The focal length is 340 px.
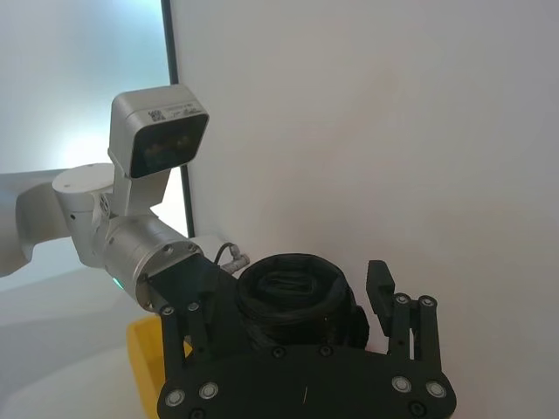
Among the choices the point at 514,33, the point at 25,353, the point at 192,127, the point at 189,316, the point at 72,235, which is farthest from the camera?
the point at 25,353

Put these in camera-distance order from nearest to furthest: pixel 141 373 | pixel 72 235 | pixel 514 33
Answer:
1. pixel 514 33
2. pixel 72 235
3. pixel 141 373

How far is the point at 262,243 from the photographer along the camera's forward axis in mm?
623

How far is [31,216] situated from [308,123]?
1.013 ft

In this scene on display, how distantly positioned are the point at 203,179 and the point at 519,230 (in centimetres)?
67.5

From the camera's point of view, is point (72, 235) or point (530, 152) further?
point (72, 235)

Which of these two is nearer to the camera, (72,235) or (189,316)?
(189,316)

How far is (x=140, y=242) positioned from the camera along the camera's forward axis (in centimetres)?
24.1

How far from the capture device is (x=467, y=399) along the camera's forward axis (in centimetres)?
31.5

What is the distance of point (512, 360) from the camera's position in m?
0.271

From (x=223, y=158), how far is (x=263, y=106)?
20.1 centimetres

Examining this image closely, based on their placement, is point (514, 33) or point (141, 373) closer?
point (514, 33)

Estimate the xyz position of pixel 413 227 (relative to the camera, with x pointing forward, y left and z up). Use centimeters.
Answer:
(32.8, -12.7, -1.7)

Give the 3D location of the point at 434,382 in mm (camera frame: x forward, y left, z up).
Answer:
(100, -45, -51)

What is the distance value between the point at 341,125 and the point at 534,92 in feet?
0.625

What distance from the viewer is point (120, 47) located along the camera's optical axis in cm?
75.8

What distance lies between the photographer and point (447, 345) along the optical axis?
323 mm

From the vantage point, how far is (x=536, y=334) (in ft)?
0.825

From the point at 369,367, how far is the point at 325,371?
0.013 meters

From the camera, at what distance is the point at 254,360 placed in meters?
0.110

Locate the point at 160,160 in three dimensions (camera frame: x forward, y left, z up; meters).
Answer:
(0.184, 0.065, 0.026)

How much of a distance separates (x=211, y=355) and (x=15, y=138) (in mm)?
878

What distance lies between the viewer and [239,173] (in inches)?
25.02
